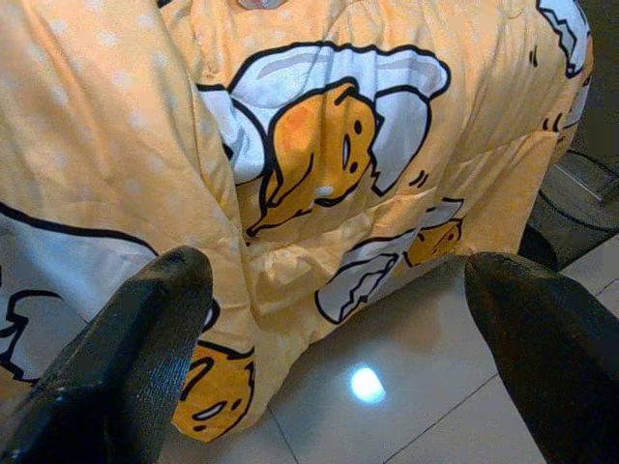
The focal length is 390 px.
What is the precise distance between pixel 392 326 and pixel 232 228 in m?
0.654

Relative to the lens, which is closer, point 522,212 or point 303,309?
point 303,309

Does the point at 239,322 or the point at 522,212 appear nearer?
the point at 239,322

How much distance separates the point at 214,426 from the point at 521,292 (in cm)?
34.1

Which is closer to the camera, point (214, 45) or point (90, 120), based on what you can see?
point (90, 120)

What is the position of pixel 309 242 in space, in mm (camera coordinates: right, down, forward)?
(-1, 13, 419)

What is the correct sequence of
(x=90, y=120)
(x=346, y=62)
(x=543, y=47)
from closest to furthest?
(x=90, y=120), (x=346, y=62), (x=543, y=47)

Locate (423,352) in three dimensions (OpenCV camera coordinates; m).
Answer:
(0.241, 0.261, 0.835)

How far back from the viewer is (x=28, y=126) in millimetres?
249

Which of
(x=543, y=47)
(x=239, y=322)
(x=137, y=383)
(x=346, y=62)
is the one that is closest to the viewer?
(x=137, y=383)

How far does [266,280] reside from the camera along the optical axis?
37.7 centimetres

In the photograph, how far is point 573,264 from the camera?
1.041 metres

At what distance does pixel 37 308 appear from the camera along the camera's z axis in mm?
282

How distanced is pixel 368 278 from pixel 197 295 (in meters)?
0.446

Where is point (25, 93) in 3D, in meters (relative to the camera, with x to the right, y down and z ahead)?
(-0.182, -0.088, 0.250)

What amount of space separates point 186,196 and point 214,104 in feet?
0.305

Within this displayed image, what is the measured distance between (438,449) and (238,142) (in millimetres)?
707

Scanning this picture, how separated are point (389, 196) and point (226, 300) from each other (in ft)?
0.799

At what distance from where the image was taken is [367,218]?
45.7cm

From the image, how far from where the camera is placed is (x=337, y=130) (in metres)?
0.358

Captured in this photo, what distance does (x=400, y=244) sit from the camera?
50.2 centimetres

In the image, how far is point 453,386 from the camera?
80.4 centimetres

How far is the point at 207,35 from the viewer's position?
1.060 feet
